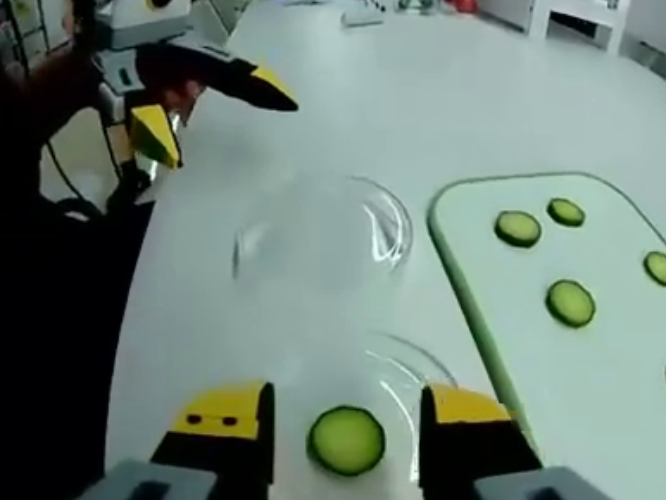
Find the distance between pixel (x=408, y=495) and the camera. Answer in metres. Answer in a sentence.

Pixel (x=408, y=495) lies at roughly 0.13 m from the camera.

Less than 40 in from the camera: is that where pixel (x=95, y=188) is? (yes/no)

Yes

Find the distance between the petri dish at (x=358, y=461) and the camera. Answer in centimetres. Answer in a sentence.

The camera is separated from the petri dish at (x=358, y=461) by 14 cm.

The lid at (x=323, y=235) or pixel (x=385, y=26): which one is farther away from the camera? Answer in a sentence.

Of the lid at (x=323, y=235) and pixel (x=385, y=26), the camera is farther from pixel (x=385, y=26).

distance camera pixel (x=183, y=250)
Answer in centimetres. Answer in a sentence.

The distance between the lens and pixel (x=183, y=250) is 23 cm.

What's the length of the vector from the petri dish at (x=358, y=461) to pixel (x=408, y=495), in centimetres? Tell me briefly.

Straight-line distance, the petri dish at (x=358, y=461) to pixel (x=408, y=495): 3 cm.

